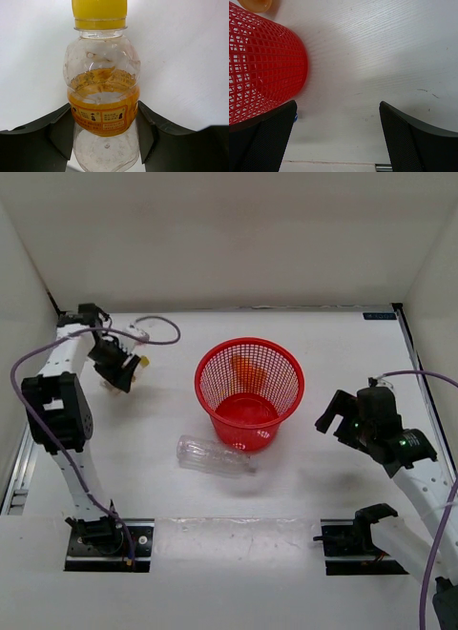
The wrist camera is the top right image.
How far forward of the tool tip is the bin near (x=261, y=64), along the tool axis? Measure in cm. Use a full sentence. Projected onto the approach axis, the distance from the fingertips to the bin near (x=261, y=64) comes to 7.1 cm.
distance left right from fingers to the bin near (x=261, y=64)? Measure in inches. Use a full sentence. To be in line with the bin near (x=261, y=64), the fingertips should slide 4.5 in to the left.
